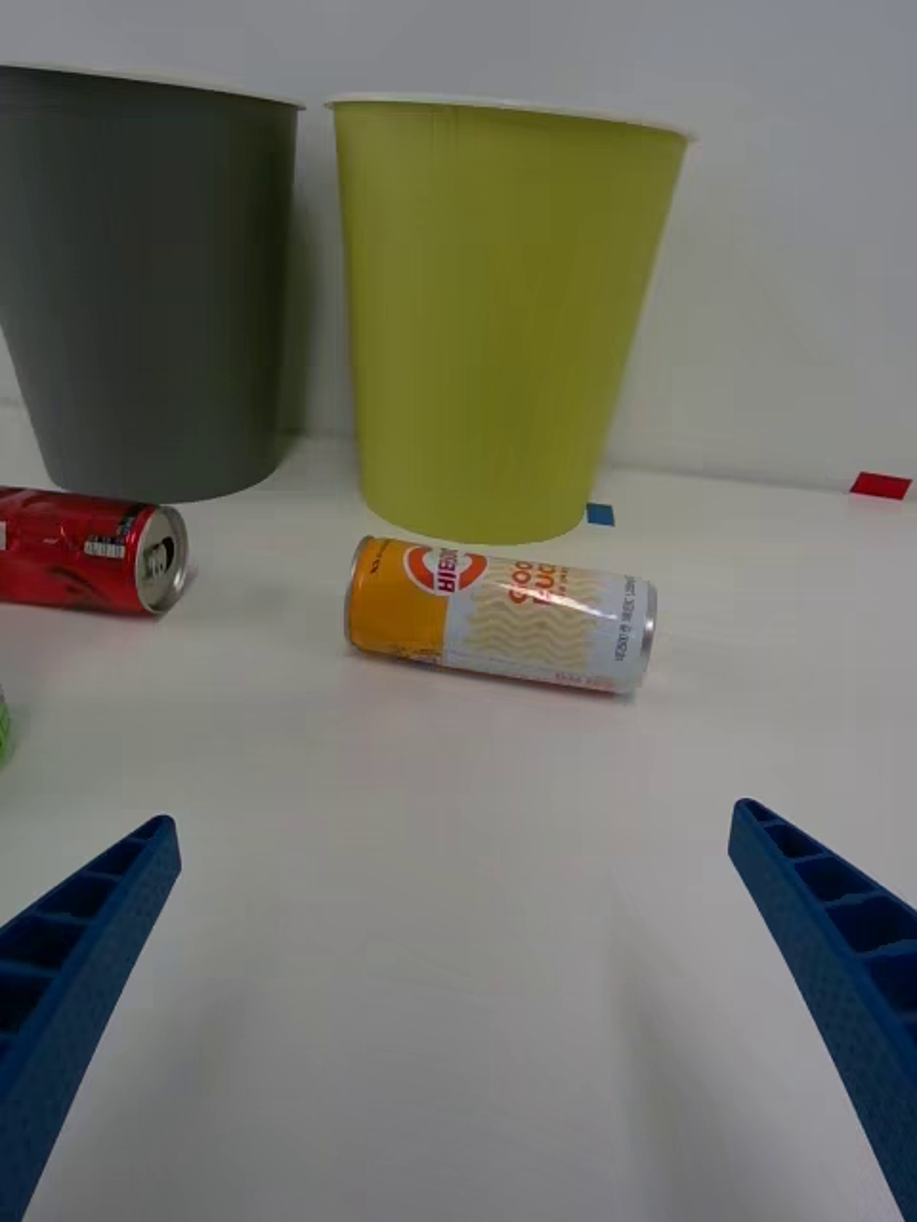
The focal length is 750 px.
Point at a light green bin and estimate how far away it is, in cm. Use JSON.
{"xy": [495, 298], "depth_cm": 38.7}
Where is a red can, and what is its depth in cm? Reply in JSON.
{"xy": [48, 548], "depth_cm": 34.3}
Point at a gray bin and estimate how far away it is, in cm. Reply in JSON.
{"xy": [142, 270], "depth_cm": 40.3}
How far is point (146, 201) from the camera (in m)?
0.384
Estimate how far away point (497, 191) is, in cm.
35.7
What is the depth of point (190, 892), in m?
0.236
